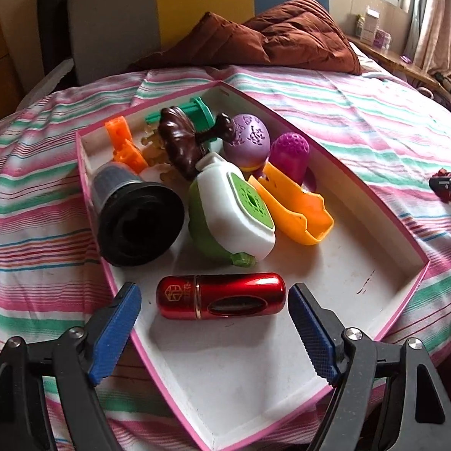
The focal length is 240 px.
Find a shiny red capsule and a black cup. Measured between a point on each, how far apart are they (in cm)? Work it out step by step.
Shiny red capsule: pixel (219, 295), depth ≈ 11.9 cm
Black cup: pixel (136, 218), depth ≈ 13.6 cm
Gap across the image ≈ 6.4 cm
Depth gap = 13.6 - 11.9 = 1.7 cm
Total distance = √(gap across the image² + depth gap²) = √(6.4² + 1.7²) = 6.6 cm
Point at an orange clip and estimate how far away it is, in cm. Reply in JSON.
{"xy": [127, 145], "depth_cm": 19.3}
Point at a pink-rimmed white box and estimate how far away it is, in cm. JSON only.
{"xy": [361, 260], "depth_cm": 15.1}
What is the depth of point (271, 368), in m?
0.116
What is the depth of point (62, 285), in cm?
15.0
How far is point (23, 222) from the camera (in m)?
0.187
